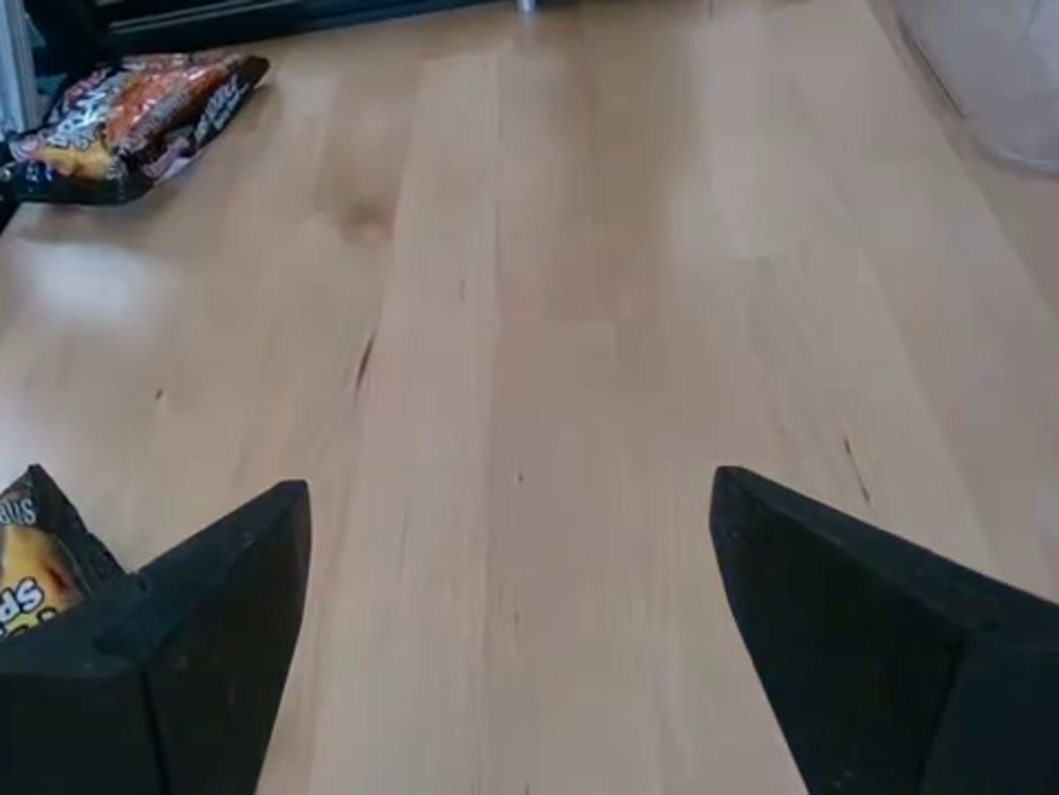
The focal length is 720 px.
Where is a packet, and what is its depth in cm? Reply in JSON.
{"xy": [129, 129], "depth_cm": 36.1}
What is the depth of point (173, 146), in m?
0.37
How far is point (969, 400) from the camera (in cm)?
22.4
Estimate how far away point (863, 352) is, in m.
0.24
